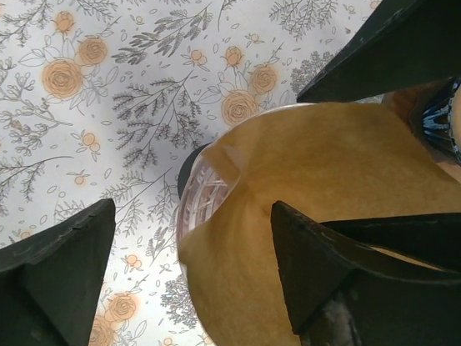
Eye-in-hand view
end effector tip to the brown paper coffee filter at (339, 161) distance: 3 inches.
